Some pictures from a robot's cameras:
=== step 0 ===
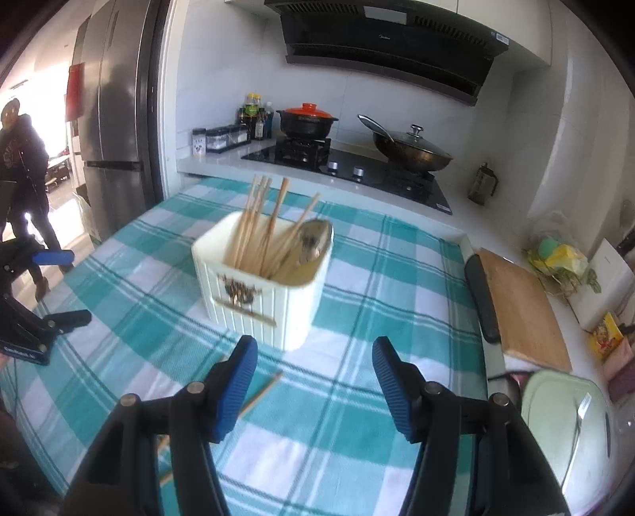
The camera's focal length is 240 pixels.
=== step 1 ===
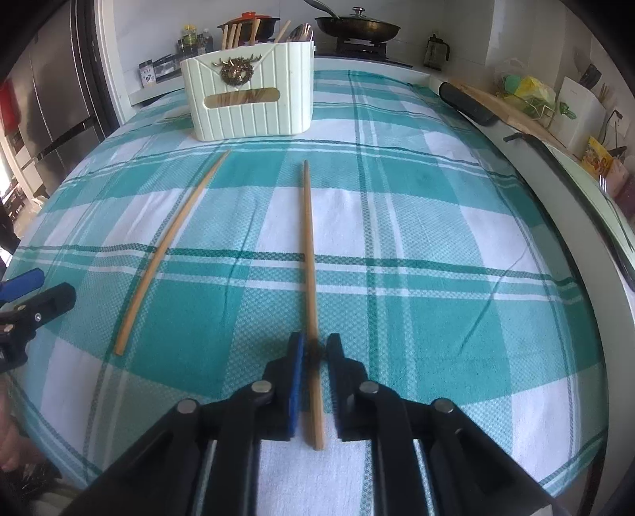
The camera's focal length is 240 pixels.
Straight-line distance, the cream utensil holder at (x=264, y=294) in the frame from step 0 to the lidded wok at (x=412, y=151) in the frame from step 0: 0.697 m.
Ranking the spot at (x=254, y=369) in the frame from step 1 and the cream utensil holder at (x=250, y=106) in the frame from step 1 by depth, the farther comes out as the cream utensil holder at (x=250, y=106) in the frame from step 1.
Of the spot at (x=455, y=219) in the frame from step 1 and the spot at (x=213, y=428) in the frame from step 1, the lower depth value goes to the spot at (x=213, y=428) in the frame from step 1.
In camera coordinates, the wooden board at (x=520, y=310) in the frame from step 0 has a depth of 0.339 m.
